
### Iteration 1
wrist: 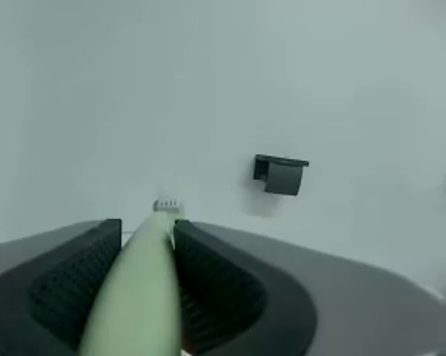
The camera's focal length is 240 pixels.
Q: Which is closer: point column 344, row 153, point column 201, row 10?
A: point column 201, row 10

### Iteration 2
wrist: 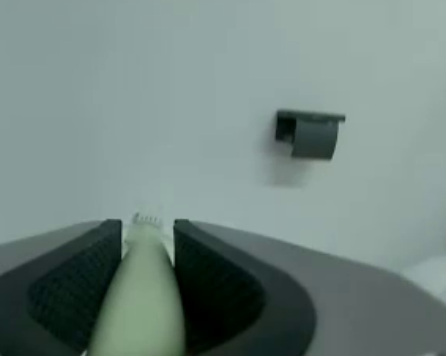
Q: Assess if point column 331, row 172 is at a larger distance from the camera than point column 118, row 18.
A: Yep
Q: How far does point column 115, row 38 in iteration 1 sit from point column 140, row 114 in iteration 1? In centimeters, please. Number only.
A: 37.0
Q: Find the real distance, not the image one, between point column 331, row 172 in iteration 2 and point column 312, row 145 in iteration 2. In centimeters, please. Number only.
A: 18.7
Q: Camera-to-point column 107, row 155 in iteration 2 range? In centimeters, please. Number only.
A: 71.3
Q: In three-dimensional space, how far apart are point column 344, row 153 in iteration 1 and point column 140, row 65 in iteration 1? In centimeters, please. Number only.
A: 92.6
